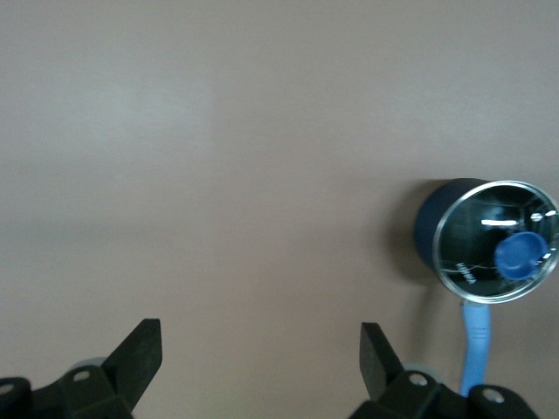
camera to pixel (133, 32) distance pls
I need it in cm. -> 46.9 cm.
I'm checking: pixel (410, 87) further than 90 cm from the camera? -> No.
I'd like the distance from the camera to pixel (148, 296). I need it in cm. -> 55.1 cm.
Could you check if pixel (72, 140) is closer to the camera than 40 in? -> Yes.
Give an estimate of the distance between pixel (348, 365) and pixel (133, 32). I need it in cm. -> 61.7 cm.
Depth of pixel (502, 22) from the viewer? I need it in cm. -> 47.1 cm.
